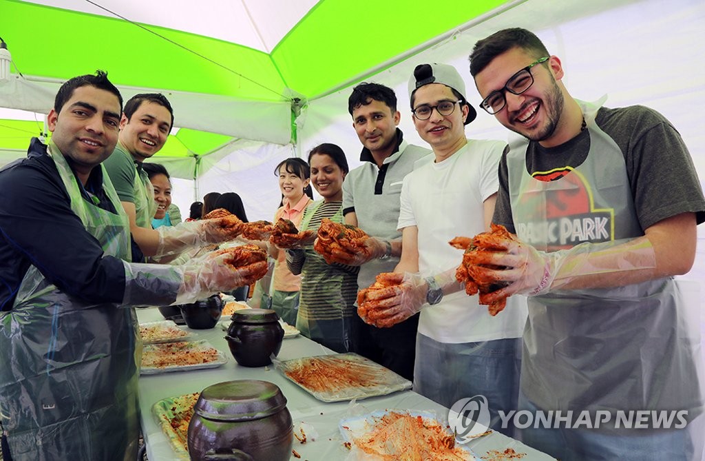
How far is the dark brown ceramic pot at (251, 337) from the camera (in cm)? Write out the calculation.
Opposite edges: (225, 337), (283, 337)
True span ~ 29.6 cm
Span in the image = 283 - 225 = 58 px
Focal length ~ 440 px
Depth = focal length * true span / span in the image = 440 * 29.6 / 58 = 224.6 cm
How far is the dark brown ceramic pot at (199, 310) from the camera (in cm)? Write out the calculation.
Opposite edges: (182, 317), (223, 304)
True span ~ 30.7 cm
Span in the image = sqrt((223 - 182)**2 + (317 - 304)**2) = 43 px
Depth = focal length * true span / span in the image = 440 * 30.7 / 43 = 314.1 cm
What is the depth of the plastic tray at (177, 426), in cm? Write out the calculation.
Opposite edges: (190, 393), (180, 460)
True span ~ 25.3 cm
Span in the image = sqrt((190 - 180)**2 + (460 - 393)**2) = 68 px
Depth = focal length * true span / span in the image = 440 * 25.3 / 68 = 163.7 cm
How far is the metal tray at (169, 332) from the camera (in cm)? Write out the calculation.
Opposite edges: (140, 336), (187, 331)
True span ~ 32.6 cm
Span in the image = sqrt((187 - 140)**2 + (336 - 331)**2) = 47 px
Depth = focal length * true span / span in the image = 440 * 32.6 / 47 = 305.2 cm
